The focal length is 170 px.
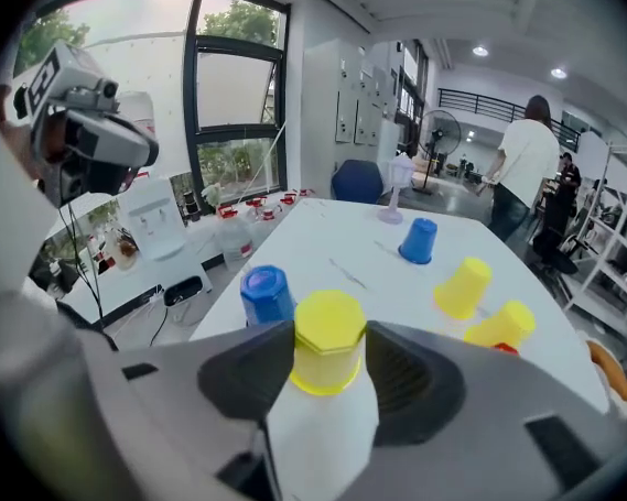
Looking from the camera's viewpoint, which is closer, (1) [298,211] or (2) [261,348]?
(2) [261,348]

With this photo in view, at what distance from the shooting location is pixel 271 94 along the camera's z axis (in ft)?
4.42

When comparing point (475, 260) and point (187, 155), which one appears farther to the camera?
point (187, 155)

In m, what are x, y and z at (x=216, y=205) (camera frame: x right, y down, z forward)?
(-0.832, -0.373, 1.295)

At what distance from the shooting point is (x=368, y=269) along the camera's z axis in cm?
29.1

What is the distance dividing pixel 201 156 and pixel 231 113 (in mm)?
510

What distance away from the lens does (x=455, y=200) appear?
236.0cm

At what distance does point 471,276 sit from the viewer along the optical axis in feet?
0.55

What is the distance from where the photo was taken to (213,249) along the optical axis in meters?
1.30

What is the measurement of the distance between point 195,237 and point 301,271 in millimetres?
1265

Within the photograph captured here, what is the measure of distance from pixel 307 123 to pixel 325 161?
41.7cm

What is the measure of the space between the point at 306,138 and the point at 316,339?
5.601 ft

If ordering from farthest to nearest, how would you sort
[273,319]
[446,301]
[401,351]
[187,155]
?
[187,155] > [446,301] > [273,319] > [401,351]

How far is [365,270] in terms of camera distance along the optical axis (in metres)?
0.29

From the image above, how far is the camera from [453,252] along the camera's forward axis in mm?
319

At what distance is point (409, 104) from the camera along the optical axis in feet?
10.17

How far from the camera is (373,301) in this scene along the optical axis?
234 millimetres

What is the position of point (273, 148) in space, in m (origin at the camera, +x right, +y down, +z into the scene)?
(-0.464, -1.141, 1.661)

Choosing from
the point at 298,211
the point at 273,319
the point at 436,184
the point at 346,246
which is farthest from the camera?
the point at 436,184

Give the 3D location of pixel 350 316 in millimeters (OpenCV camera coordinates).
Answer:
(26, 48, 114)

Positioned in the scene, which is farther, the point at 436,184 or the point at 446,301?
the point at 436,184

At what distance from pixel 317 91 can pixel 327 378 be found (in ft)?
5.72

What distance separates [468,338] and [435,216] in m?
0.46
